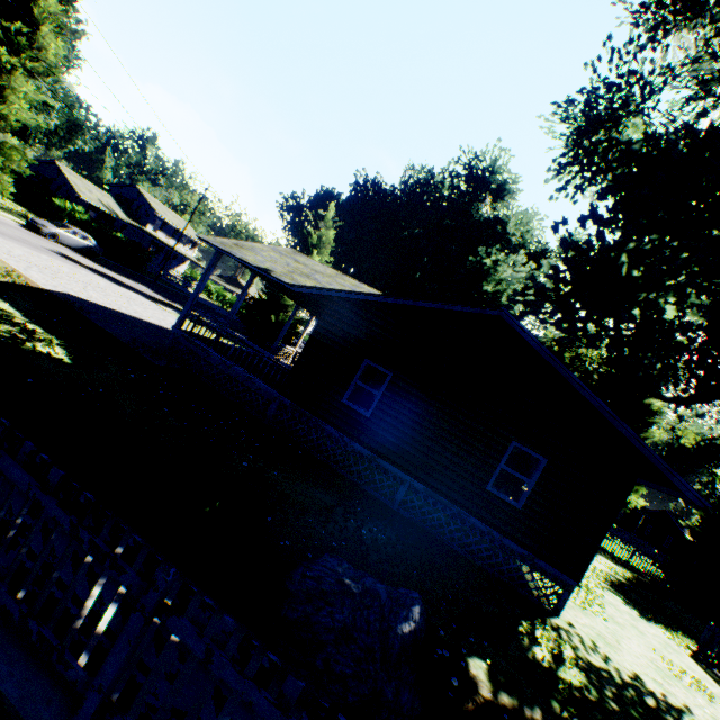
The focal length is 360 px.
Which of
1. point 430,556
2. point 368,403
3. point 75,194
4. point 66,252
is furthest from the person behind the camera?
point 75,194

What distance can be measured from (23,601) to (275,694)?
11.2 ft

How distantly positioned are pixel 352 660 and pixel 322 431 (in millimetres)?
7305

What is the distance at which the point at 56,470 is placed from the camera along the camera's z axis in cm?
301

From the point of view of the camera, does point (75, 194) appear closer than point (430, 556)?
No

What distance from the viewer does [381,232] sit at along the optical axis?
47.8 meters

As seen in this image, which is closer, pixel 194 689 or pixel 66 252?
pixel 194 689

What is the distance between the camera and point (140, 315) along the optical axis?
1802 centimetres

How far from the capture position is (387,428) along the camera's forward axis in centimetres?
1121

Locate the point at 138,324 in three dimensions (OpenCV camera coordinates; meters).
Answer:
(-9.82, -1.57, 15.99)

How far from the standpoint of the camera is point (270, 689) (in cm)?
474

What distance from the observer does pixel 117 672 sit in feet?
8.43

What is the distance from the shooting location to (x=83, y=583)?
9.22 feet

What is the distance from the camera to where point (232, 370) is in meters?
12.8

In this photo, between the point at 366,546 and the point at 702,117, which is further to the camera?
the point at 702,117

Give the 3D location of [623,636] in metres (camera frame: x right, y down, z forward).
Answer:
(8.14, 8.52, 11.10)

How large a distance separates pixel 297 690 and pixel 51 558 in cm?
223

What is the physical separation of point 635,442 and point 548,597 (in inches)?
188

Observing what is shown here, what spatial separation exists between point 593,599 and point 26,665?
16.4 metres

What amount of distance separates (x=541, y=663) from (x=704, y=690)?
26.0 ft

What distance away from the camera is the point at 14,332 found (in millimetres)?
8398

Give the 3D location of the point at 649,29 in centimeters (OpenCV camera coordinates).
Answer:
(1310, -1493, 1628)

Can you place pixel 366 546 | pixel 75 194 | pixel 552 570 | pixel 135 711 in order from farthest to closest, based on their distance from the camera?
pixel 75 194 > pixel 552 570 > pixel 366 546 > pixel 135 711
